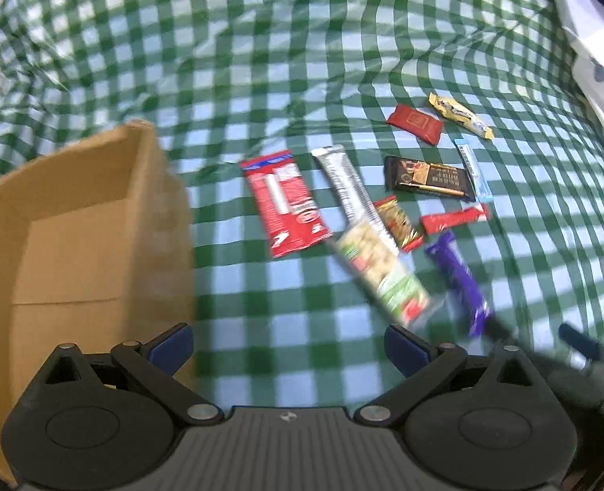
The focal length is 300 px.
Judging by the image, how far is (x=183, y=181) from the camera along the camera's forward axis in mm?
349

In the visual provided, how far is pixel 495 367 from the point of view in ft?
0.232

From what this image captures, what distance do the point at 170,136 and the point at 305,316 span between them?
12.94 inches

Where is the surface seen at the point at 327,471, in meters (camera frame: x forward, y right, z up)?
(0.041, 0.005, -0.040)

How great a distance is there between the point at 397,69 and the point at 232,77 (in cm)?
26.6

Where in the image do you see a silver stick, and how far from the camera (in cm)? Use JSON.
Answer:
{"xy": [348, 185], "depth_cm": 32.1}

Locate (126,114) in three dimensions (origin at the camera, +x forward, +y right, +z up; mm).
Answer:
(393, -292, 224)

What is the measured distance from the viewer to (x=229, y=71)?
384 millimetres

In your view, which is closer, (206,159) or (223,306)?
(223,306)

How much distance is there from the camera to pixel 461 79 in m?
0.427

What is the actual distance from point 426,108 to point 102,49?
1.853 ft

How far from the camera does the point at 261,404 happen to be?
231 millimetres

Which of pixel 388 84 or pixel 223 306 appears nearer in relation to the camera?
pixel 223 306

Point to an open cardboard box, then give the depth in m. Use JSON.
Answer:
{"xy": [74, 244], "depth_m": 0.279}

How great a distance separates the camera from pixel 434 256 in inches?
11.40

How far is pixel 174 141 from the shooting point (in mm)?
382

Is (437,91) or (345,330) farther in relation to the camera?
(437,91)

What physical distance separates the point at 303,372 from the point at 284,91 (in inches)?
14.87

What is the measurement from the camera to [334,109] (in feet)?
1.261

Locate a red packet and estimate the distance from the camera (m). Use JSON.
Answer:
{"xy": [285, 202], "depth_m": 0.319}

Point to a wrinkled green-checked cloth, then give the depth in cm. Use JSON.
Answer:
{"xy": [259, 90], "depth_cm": 40.1}
